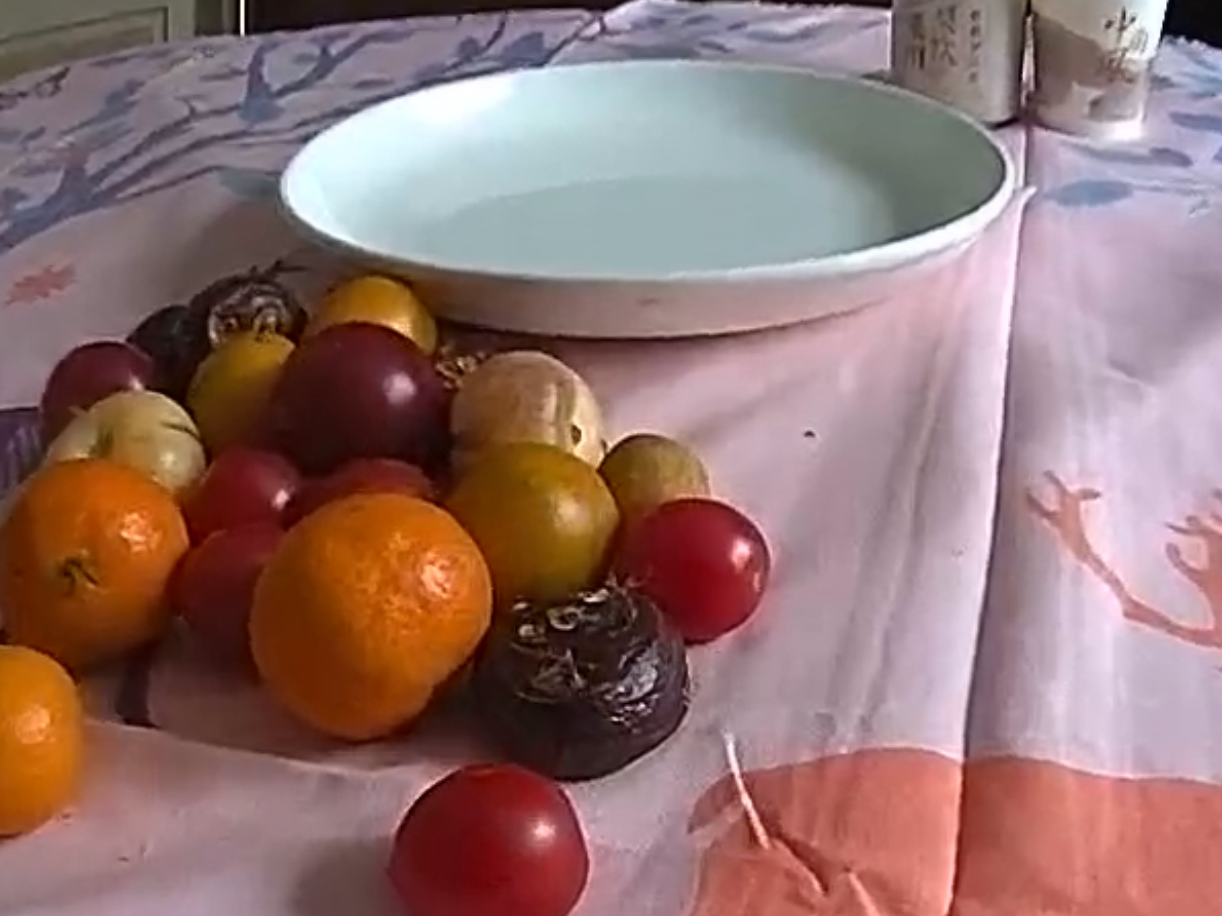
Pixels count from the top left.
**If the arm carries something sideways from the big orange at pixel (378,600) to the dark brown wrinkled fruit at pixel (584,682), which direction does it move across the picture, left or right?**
Right.

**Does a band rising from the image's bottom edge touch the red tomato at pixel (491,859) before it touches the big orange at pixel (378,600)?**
Yes.

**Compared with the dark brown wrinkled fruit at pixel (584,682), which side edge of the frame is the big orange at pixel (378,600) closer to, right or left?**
Left.

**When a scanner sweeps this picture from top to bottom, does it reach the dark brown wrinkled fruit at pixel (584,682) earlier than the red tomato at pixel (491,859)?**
Yes.

